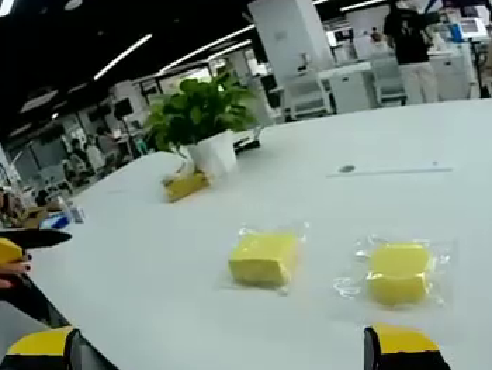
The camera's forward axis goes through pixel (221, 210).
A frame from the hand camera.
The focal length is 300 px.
1. Relative to the camera, what is the 3D location of the potted plant? Give three values in cm along the axes x right, y down, z forward.
(-7.1, -23.3, 80.6)
